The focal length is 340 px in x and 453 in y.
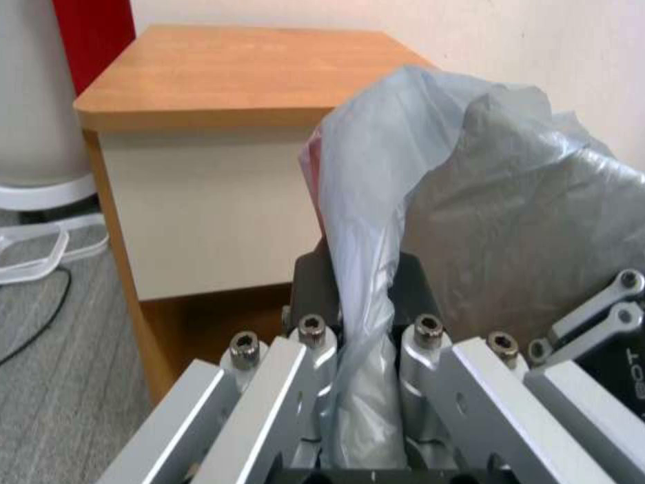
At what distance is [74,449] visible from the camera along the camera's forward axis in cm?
53.6

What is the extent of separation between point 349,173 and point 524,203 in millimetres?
85

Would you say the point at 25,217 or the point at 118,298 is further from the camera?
the point at 25,217

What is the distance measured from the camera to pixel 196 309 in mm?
655

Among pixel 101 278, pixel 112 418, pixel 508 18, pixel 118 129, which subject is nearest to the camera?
pixel 118 129

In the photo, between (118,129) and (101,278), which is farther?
(101,278)

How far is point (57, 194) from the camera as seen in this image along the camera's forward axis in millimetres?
861

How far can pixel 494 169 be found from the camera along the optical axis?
0.427ft

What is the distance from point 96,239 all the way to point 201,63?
688 mm

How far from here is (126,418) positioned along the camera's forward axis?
0.577 m

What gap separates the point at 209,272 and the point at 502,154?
0.312 m

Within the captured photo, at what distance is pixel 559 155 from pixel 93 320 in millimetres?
837

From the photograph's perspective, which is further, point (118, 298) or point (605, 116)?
point (605, 116)

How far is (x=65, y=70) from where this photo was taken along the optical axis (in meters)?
0.774

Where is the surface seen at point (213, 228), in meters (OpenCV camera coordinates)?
(-0.112, -0.010, 0.344)

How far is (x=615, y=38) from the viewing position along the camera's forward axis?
2.526 ft

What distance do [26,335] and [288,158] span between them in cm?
69.3

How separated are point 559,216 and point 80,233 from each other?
1.056 m

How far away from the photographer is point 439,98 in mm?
107

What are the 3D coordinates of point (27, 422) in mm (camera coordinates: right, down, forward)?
(-496, 228, 558)

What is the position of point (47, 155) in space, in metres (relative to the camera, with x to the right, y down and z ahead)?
(-0.673, -0.159, 0.814)

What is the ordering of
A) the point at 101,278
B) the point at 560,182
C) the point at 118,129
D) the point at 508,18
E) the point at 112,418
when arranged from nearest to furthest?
the point at 560,182, the point at 118,129, the point at 112,418, the point at 508,18, the point at 101,278

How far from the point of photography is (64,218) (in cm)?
91.3
